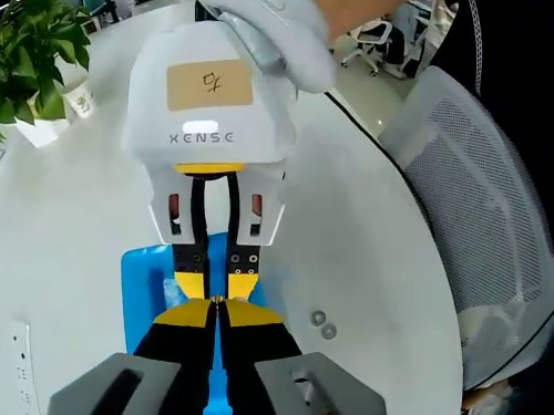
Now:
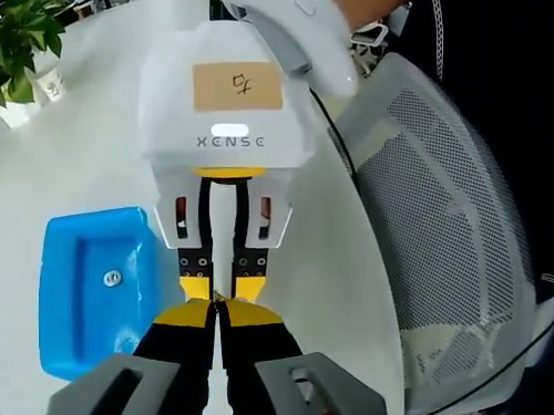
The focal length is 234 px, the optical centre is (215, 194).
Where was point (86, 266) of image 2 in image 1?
[167, 295]
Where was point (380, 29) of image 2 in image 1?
[384, 26]
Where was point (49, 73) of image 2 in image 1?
[78, 87]
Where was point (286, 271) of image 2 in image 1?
[366, 274]
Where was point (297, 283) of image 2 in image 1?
[376, 283]
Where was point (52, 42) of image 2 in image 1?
[79, 54]
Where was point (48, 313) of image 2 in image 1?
hidden
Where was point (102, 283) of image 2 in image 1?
hidden
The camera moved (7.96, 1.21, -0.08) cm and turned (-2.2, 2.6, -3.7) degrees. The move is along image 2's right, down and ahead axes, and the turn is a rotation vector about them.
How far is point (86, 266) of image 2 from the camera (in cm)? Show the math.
Match in image 1: (167, 295)
Lens distortion: too large to triangulate
Estimated depth: about 23.2 cm
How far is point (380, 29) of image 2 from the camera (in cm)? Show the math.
Match in image 1: (384, 26)
Lens distortion: too large to triangulate
Estimated depth: about 118.9 cm
